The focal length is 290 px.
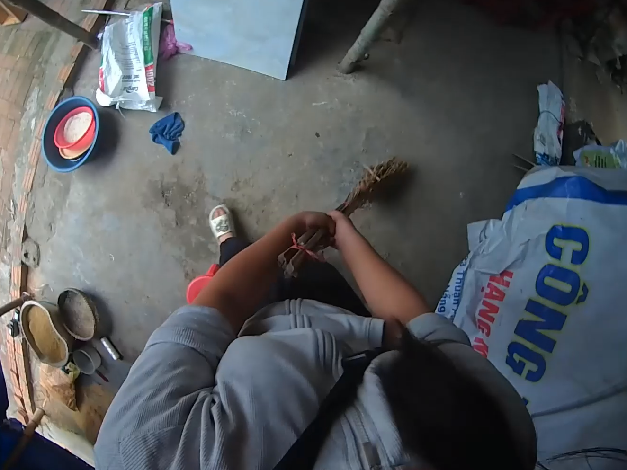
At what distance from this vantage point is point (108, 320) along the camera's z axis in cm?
129.1

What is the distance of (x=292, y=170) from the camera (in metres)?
1.287

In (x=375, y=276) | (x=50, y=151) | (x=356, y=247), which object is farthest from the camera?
(x=50, y=151)

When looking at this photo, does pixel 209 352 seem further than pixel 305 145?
No

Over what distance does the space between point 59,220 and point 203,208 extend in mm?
908

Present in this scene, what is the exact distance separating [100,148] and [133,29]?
64.3cm

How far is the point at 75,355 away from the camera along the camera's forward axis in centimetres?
118.9

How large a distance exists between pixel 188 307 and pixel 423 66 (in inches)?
53.73

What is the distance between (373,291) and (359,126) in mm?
1006

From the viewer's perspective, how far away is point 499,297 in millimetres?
1226

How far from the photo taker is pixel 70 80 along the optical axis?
104.8 cm

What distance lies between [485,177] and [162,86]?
5.723 ft

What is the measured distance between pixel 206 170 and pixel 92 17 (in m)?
1.225

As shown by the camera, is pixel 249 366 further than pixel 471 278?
No

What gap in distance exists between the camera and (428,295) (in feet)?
4.638

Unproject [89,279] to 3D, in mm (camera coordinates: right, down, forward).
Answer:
(-1209, 260, 1239)

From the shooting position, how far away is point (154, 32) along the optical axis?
1.005 meters

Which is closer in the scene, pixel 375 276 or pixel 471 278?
pixel 375 276

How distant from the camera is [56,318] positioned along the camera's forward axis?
3.728ft

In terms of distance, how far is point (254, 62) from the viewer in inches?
44.92

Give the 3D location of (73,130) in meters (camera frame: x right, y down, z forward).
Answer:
(-1.229, -0.541, 1.057)

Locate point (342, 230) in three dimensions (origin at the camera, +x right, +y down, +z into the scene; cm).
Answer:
(5.8, -0.9, 59.1)

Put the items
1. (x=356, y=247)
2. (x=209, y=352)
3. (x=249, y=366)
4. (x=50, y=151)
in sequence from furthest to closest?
(x=50, y=151)
(x=356, y=247)
(x=209, y=352)
(x=249, y=366)
